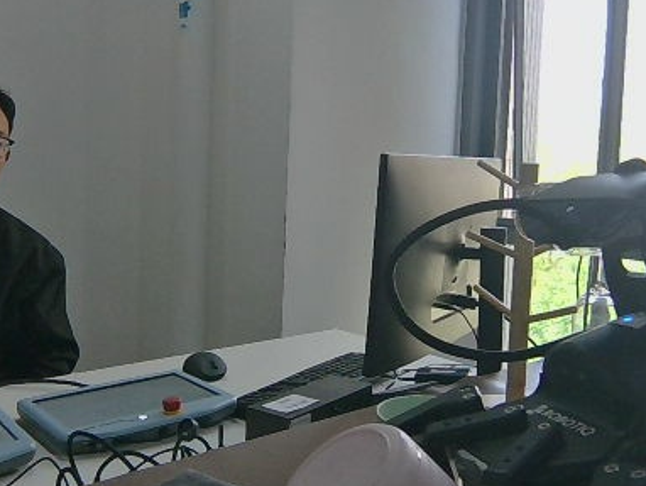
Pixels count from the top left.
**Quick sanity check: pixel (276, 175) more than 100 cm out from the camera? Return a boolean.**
True

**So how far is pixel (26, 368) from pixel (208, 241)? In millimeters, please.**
1164 mm.

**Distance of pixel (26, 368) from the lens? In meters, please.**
1.790 m.

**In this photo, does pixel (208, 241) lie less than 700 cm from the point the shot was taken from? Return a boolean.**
True

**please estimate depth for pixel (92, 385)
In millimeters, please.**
1435 mm.

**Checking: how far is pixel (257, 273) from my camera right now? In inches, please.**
107.6 in.

